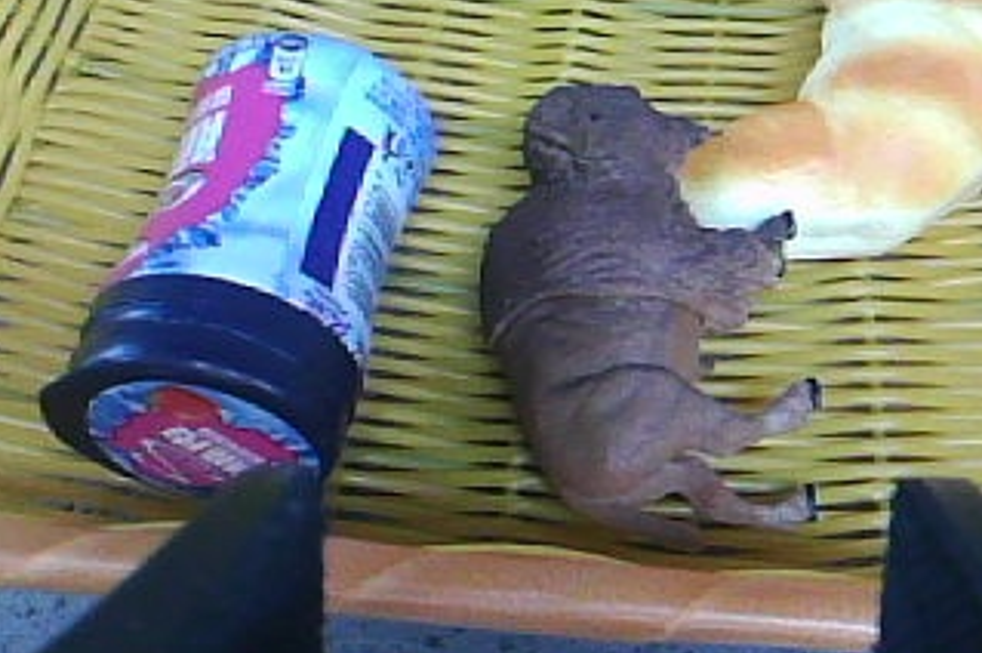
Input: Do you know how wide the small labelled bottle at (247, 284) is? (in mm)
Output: 42 millimetres
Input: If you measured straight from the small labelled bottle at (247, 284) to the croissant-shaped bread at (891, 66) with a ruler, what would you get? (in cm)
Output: 13.6 centimetres
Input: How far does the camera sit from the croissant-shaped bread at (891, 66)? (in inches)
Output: 12.1 inches
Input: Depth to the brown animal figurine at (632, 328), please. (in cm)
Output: 27.9 centimetres
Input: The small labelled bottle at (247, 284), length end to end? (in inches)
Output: 3.5 inches
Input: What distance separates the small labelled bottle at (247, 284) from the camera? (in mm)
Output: 251 millimetres
